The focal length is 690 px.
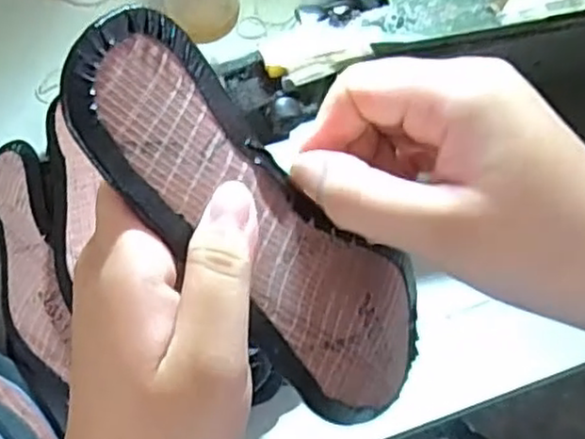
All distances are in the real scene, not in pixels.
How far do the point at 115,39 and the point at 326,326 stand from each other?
5.09 inches

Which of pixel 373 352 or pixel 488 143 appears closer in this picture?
pixel 488 143

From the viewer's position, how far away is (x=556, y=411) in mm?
1222

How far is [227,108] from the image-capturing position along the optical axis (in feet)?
0.764

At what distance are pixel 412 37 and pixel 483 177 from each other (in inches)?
7.23

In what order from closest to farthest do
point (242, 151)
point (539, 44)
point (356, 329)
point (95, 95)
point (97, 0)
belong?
point (95, 95), point (242, 151), point (356, 329), point (539, 44), point (97, 0)

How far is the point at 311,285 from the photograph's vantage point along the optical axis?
10.06 inches

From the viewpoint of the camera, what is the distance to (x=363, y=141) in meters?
0.254

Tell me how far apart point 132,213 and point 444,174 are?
102 millimetres

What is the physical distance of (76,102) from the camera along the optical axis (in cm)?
19.5

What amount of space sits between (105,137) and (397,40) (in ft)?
0.717

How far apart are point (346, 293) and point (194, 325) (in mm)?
77

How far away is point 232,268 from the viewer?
214mm

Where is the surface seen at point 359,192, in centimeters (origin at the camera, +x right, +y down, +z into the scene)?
(2.1, -0.9, 22.3)

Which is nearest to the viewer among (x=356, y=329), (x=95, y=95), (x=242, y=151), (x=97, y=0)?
(x=95, y=95)

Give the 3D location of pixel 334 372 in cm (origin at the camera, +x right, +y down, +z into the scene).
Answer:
(1.6, 5.9, 26.9)

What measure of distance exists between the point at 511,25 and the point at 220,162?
22.4 cm

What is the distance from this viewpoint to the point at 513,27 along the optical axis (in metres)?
0.382

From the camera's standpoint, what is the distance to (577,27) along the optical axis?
0.394m

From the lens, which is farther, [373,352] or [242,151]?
[373,352]

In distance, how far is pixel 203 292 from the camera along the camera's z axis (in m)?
0.210

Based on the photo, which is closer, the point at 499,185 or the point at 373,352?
the point at 499,185

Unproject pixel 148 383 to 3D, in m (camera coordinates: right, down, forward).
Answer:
(-0.043, 0.049, 0.202)
